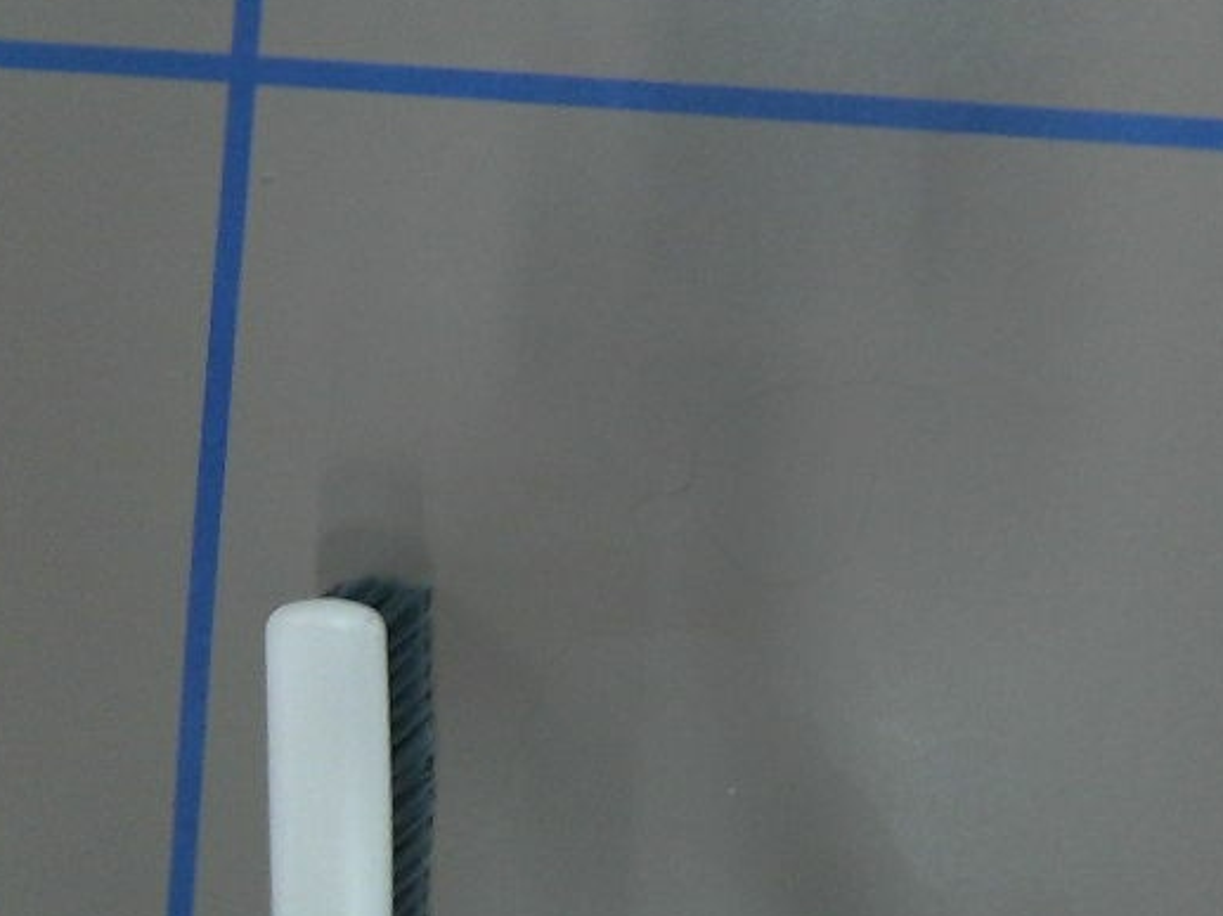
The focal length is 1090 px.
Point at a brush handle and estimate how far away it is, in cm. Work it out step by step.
Location: (325, 644)
Edges: (270, 841), (388, 839)
Span in the image = sqrt((388 - 270)^2 + (841 - 839)^2) = 118 px
Physical span ≈ 3.8 cm
Distance = focal length * physical span / span in the image = 1090 * 3.8 / 118 = 35.1 cm
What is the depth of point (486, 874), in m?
0.394
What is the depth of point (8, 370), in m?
0.401
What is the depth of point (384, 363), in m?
0.387
